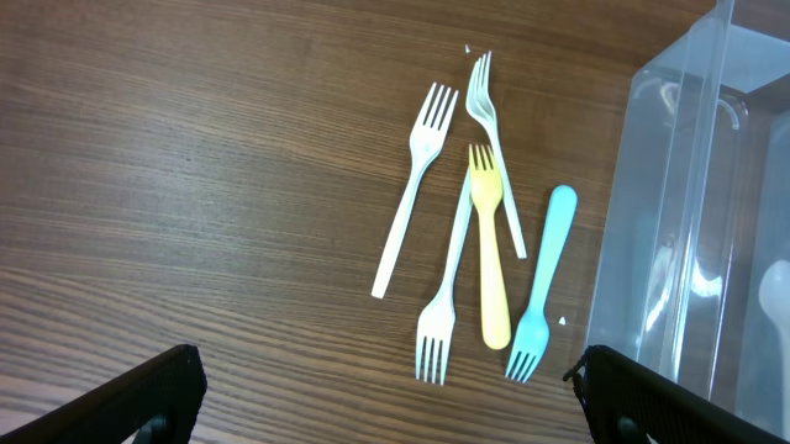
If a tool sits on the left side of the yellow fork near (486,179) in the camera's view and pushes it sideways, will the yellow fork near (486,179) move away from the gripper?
yes
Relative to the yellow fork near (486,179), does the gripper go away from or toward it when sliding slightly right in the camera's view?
toward
